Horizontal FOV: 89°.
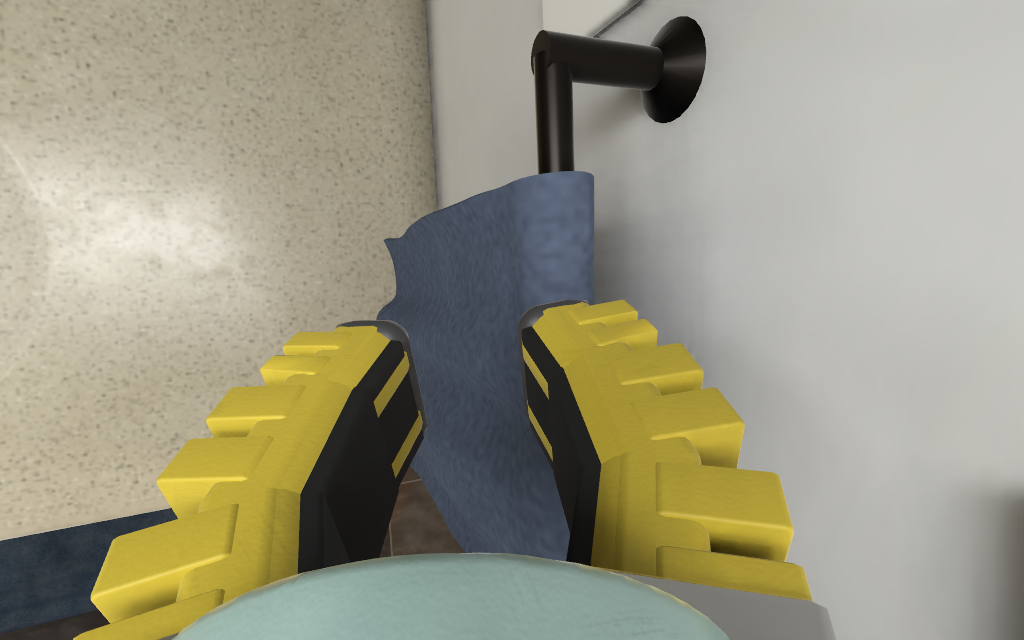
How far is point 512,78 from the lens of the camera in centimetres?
35.4

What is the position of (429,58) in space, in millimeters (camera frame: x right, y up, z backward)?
(-84, 266, -531)

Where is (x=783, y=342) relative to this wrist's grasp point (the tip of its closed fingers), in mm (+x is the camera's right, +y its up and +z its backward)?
(101, 9, -59)

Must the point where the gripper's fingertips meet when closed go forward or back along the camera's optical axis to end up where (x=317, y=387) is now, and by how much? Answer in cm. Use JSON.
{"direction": "back", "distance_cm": 2.1}

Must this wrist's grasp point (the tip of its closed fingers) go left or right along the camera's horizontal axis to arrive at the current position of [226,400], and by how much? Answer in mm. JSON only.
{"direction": "left", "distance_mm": 42}

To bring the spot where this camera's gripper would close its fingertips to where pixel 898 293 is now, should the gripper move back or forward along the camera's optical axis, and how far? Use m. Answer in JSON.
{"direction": "forward", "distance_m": 0.025}

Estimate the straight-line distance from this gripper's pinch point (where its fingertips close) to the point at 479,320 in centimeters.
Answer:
13.5

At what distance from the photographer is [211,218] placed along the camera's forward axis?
0.465m

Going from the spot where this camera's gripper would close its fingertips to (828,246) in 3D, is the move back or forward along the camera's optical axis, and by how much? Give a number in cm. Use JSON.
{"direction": "forward", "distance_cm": 4.2}

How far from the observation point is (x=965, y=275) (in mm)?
127

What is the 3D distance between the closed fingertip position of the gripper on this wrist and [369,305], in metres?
0.431

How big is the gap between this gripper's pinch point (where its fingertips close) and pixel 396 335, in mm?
21

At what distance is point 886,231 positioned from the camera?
0.470ft

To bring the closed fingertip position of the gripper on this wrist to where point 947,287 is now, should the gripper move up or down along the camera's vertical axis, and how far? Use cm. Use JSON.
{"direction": "up", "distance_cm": 2.5}

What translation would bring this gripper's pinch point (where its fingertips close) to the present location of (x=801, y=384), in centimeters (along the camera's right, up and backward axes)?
(10.5, -0.4, -5.4)

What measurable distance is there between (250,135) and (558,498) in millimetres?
441

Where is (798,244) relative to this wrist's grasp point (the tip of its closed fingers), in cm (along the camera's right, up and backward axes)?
(10.2, 4.1, -5.1)

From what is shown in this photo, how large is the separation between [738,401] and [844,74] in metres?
0.112

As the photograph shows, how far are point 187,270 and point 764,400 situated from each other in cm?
47.2

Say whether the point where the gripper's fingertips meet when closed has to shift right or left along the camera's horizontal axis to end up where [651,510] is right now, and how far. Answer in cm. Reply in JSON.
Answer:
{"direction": "right", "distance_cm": 2.7}
